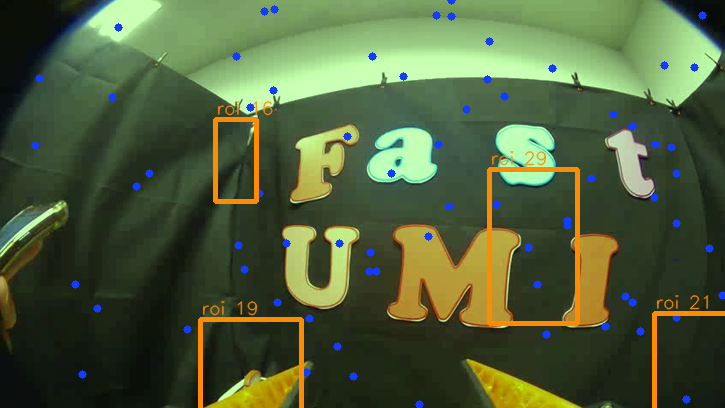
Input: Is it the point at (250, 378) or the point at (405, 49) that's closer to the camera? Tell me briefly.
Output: The point at (250, 378), I think.
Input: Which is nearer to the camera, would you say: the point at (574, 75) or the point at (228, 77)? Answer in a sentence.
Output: The point at (574, 75) is closer to the camera.
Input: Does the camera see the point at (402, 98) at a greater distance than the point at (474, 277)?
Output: yes
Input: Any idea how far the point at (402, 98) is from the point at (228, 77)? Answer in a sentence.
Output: The distance is about 120.5 centimetres.
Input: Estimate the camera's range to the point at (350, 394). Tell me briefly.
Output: 75.1 centimetres or so.
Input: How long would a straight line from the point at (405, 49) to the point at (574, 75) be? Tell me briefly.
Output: Straight line: 73.9 centimetres.
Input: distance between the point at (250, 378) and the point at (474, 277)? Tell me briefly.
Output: About 66.6 centimetres.
